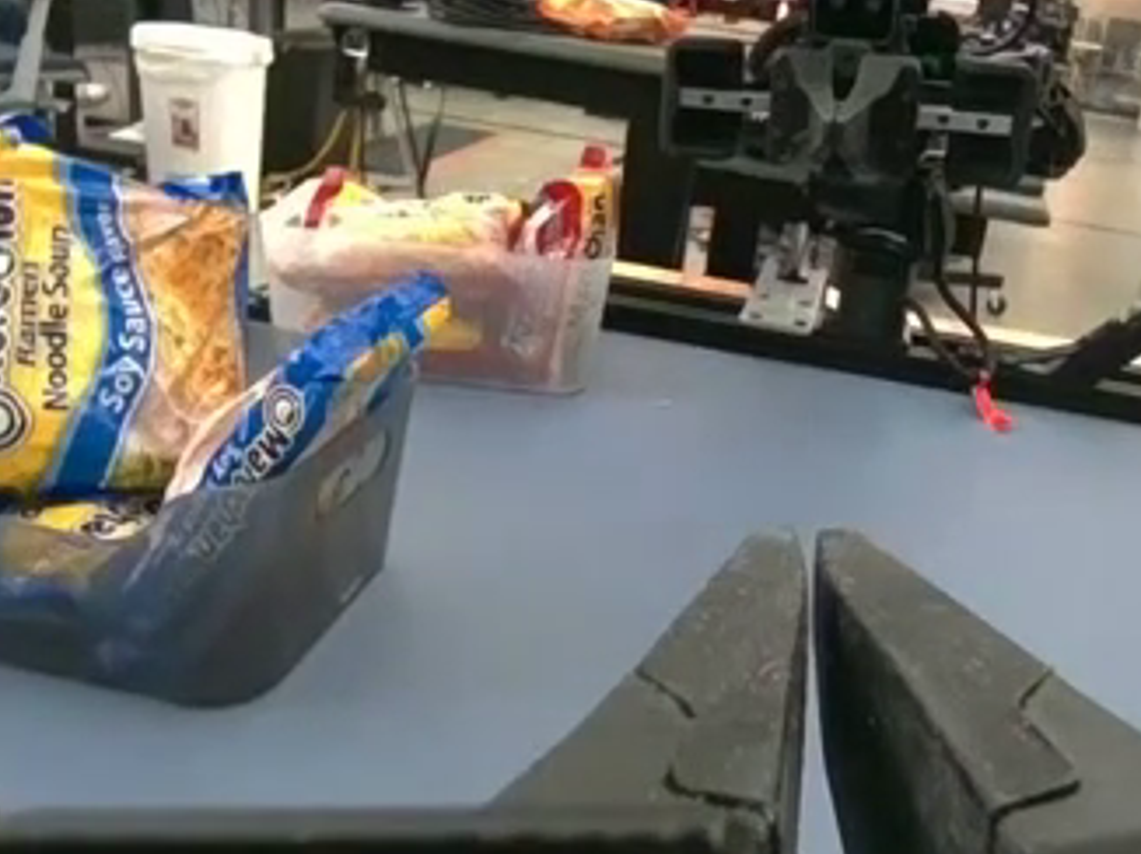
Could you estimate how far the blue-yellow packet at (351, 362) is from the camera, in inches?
about 13.7 in

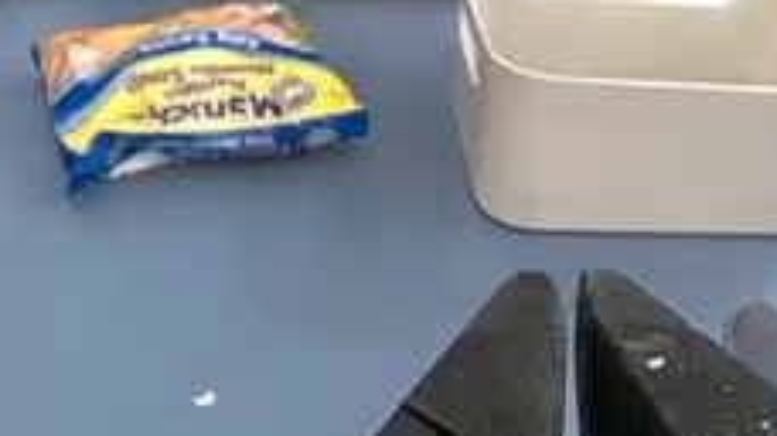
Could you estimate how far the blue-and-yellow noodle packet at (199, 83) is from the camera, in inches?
about 19.3 in

